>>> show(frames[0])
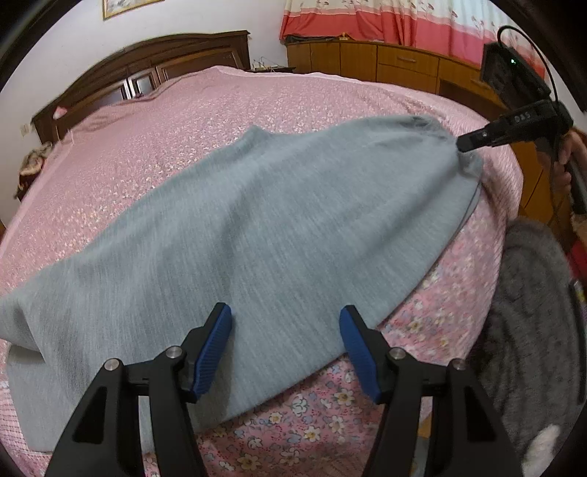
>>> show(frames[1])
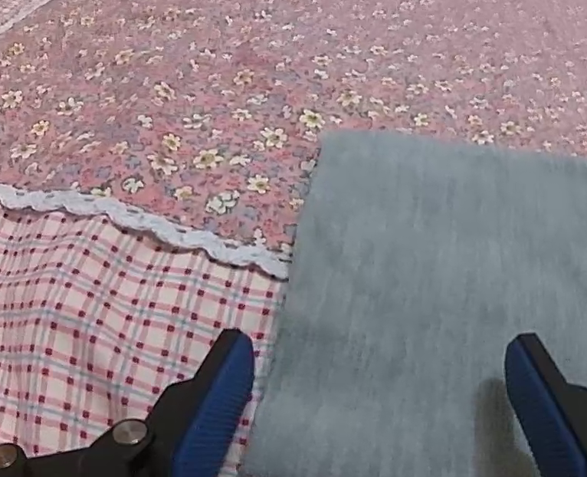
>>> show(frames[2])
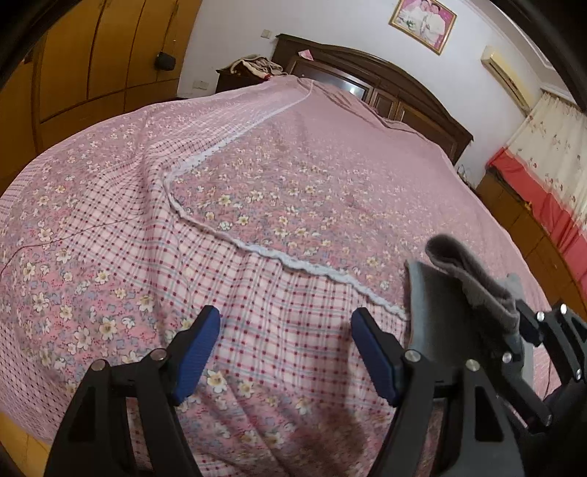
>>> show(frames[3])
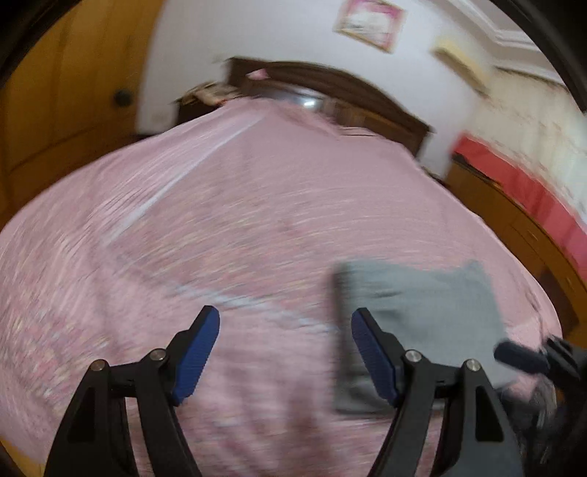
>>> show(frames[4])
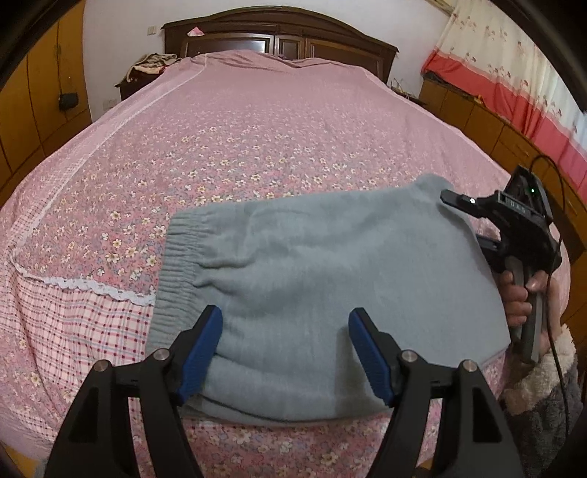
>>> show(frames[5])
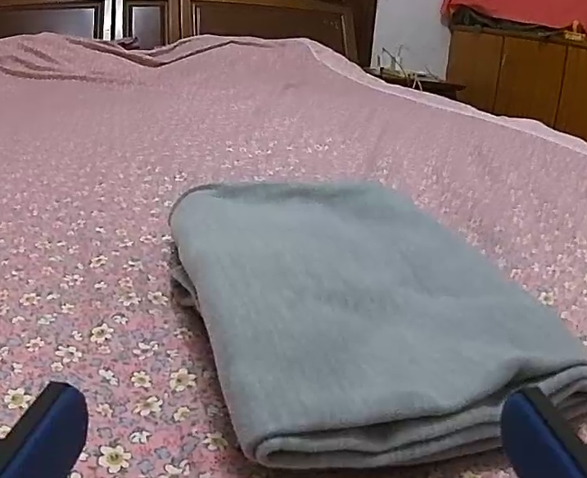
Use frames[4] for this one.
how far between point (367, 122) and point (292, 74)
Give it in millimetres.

869 mm

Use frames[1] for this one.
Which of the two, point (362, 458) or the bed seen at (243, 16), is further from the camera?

the bed seen at (243, 16)

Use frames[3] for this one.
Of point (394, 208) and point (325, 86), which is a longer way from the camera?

point (325, 86)

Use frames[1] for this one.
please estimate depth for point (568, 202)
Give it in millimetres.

183 mm

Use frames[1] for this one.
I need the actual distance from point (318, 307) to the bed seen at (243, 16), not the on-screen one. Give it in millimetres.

238 mm

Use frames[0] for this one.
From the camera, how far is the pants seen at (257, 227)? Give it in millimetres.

151 mm

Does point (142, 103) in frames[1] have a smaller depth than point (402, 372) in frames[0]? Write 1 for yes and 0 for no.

0

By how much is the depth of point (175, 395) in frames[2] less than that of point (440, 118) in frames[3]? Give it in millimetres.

1755 mm

